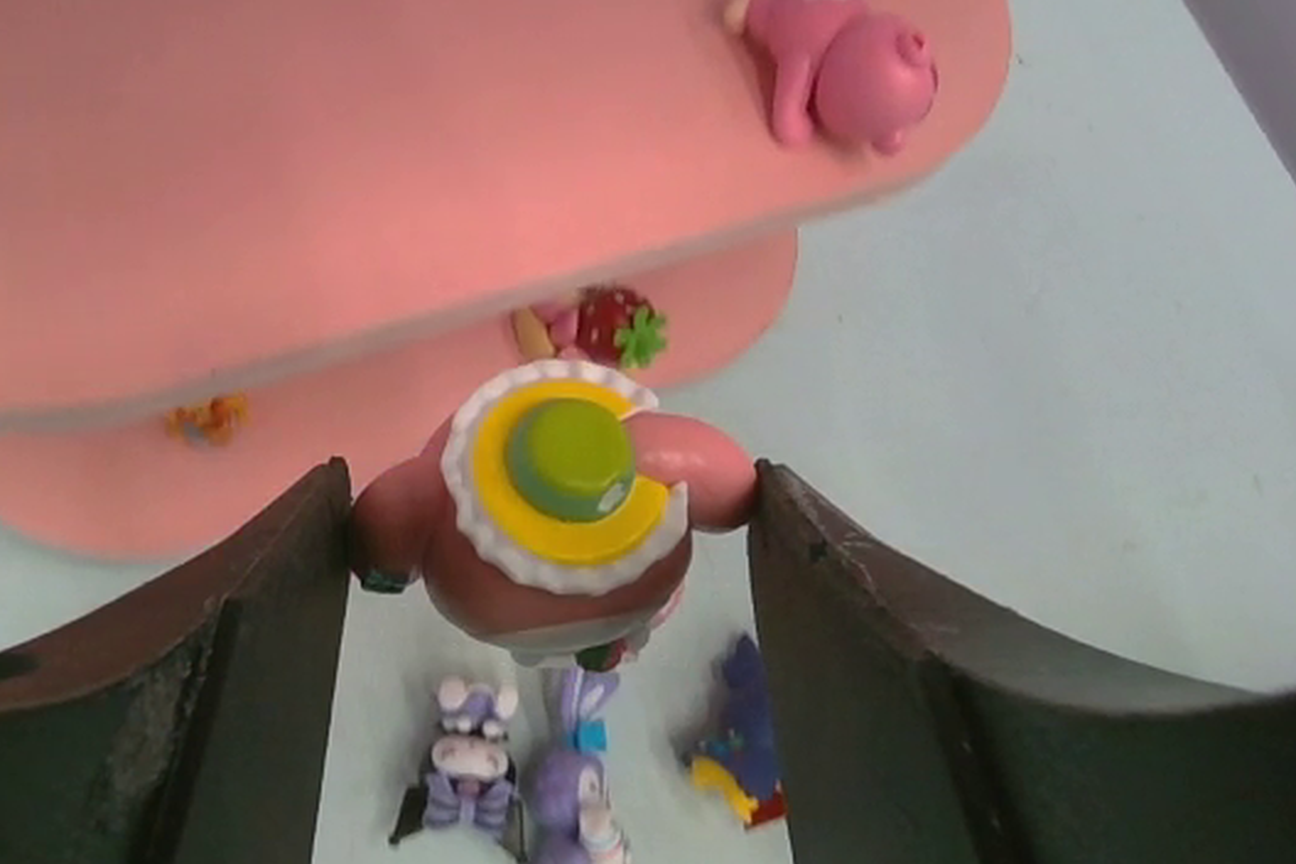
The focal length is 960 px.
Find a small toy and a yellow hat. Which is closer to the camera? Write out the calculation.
Small toy: at (855, 67), depth ≈ 26.1 cm
Yellow hat: at (553, 504), depth ≈ 12.0 cm
Depths: 12.0 < 26.1
Closer: yellow hat
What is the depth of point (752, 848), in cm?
39.0
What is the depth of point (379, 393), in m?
0.393
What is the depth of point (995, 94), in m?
0.310
